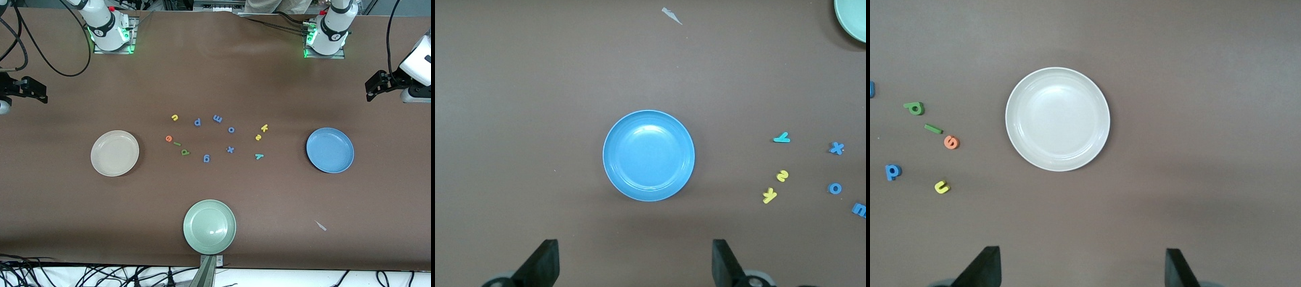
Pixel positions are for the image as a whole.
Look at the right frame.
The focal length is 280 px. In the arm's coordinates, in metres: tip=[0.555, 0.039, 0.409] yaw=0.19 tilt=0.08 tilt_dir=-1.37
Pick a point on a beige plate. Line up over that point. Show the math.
Beige plate: pixel (1059, 119)
Spot straight below the gripper: (1096, 144)
Error right in the picture: about -0.072 m
Error up in the picture: about 0.049 m
Picture right, in the arm's axes = (cos(yaw), sin(yaw)) = (cos(0.19), sin(0.19)) = (0.982, 0.189)
Picture up, in the arm's axes = (-sin(yaw), cos(yaw)) = (-0.189, 0.982)
Move = error right * picture right + error up * picture up = -0.072 * (0.982, 0.189) + 0.049 * (-0.189, 0.982) = (-0.080, 0.035) m
Goal = tip + move = (0.555, 0.039) + (-0.080, 0.035) = (0.475, 0.074) m
Length of the move = sqrt((-0.080)^2 + 0.035^2) = 0.087 m
Lined up to begin with (within 0.02 m)? 0.087 >= 0.02, so no
